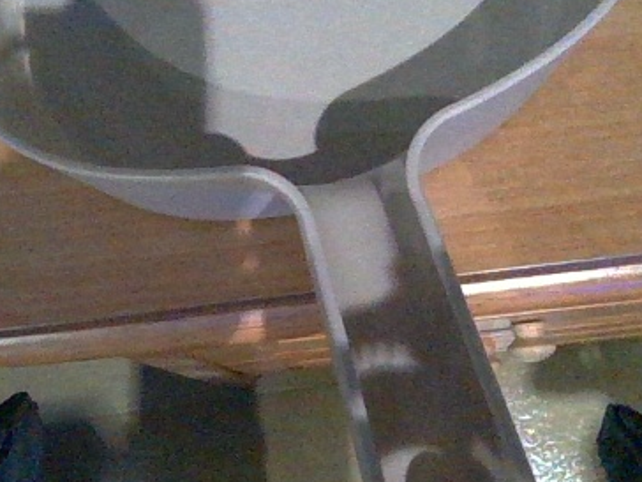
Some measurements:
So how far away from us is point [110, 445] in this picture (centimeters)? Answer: 70.7 cm.
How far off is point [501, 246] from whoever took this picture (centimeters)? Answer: 22.3 cm.
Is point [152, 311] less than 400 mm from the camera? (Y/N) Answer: Y.
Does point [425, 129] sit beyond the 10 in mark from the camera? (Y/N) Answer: N.
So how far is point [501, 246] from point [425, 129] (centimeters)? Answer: 7.1 cm.
